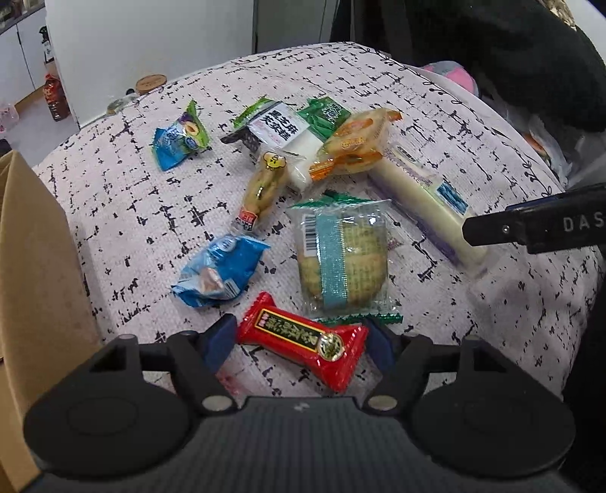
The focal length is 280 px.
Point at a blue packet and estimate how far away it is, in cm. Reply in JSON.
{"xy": [220, 273], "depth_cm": 14.5}
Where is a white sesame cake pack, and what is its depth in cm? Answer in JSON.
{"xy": [280, 133], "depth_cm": 18.6}
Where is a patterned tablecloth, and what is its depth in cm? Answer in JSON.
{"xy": [379, 83], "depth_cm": 30.4}
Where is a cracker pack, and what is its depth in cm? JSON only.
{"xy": [341, 262], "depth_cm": 14.7}
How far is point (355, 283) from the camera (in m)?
0.144
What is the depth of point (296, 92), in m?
0.260
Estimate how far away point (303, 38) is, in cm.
92.3
